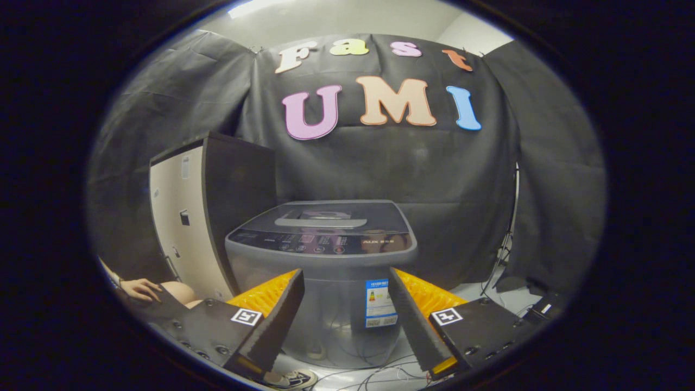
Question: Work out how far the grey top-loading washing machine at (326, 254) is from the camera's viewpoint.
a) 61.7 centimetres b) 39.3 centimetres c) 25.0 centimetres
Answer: c

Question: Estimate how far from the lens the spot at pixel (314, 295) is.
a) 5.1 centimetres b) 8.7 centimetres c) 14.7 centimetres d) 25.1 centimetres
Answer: d

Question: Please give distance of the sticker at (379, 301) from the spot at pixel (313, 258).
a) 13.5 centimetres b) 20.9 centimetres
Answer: a

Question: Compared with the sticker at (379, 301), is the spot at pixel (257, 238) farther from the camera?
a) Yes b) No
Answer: a

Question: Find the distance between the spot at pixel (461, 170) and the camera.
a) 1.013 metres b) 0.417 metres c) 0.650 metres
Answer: c

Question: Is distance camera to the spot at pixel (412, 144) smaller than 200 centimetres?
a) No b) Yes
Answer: b

